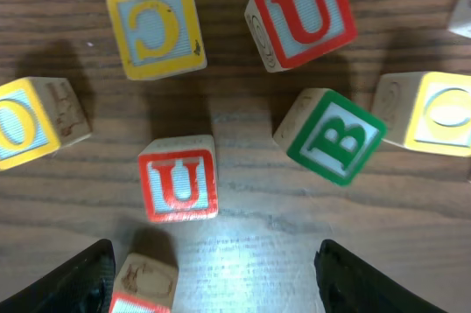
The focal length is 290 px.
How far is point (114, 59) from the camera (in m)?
0.13
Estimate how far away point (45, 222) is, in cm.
15.3
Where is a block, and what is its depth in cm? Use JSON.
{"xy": [328, 135], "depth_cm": 10.9}
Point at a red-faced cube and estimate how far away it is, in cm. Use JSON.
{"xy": [301, 27], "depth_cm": 10.0}
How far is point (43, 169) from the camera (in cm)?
14.6
